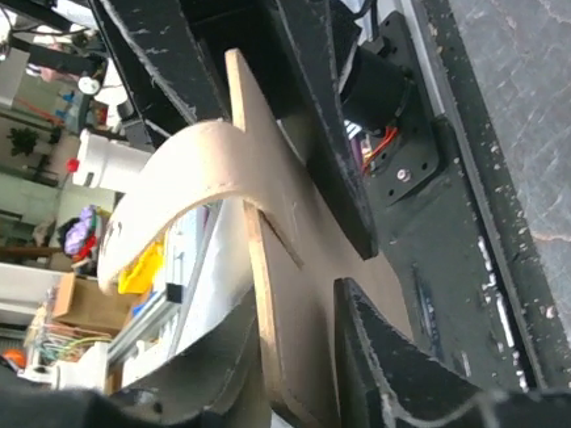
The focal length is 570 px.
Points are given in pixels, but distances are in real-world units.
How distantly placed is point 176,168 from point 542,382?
11.57 inches

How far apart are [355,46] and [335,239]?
31.0cm

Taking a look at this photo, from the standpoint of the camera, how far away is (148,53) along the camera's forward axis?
15.6 cm

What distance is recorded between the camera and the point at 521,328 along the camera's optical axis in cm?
35.4

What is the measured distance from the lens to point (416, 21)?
1.744 ft

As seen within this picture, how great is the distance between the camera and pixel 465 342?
1.251 feet

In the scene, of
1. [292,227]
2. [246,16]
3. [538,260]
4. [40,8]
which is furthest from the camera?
[40,8]

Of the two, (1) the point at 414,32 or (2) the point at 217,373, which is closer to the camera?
(2) the point at 217,373

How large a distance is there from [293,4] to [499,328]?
27.6 cm

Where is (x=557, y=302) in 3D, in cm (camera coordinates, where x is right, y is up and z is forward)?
(16.4, -5.3, 33.2)

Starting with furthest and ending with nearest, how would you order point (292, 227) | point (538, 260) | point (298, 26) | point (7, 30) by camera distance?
point (7, 30), point (538, 260), point (298, 26), point (292, 227)

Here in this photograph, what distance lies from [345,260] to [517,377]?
0.22 meters

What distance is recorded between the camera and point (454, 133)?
449mm

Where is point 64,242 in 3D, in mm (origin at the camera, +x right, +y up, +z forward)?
(-1526, -197, 3997)

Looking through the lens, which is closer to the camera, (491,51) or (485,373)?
(485,373)

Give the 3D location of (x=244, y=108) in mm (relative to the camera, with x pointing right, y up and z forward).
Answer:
(-10, 26, 142)

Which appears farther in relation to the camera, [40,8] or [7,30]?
[7,30]

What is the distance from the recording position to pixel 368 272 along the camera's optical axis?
0.20m

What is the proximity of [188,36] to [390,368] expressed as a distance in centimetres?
11.1

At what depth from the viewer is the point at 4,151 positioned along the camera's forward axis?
4915 mm

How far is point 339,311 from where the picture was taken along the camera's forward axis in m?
0.13

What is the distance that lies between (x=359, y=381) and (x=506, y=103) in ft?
1.20

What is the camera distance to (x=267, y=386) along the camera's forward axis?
0.351ft
